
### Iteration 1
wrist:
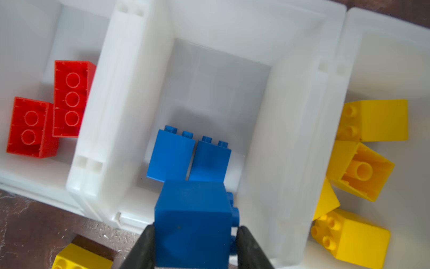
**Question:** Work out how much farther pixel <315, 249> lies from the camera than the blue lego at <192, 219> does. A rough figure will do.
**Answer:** 9 cm.


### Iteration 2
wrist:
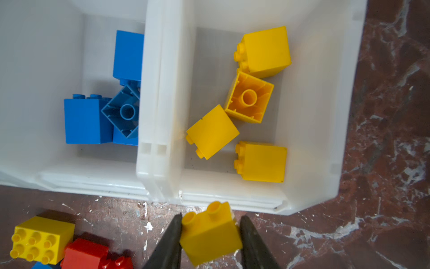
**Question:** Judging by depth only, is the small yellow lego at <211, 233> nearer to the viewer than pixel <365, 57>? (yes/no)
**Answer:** Yes.

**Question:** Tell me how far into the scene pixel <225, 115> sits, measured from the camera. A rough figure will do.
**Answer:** 14 cm.

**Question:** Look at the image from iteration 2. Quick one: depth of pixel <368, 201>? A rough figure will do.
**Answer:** 18 cm.

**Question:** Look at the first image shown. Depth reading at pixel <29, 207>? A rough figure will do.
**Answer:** 17 cm.


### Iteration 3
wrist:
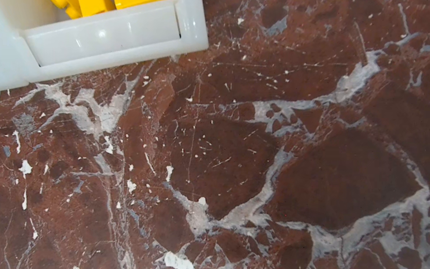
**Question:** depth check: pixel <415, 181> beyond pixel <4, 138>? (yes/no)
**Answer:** No.

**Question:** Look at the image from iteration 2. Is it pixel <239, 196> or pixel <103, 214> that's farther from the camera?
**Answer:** Pixel <103, 214>.

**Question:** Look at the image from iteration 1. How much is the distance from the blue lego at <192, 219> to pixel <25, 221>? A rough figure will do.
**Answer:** 21 cm.

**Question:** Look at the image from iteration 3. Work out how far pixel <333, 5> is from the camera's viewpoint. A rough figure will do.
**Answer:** 21 cm.

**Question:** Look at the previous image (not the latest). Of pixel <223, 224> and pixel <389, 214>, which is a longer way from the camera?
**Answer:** Pixel <389, 214>.

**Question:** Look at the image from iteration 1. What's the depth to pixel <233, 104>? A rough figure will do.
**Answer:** 18 cm.

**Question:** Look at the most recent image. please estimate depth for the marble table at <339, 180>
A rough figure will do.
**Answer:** 19 cm.

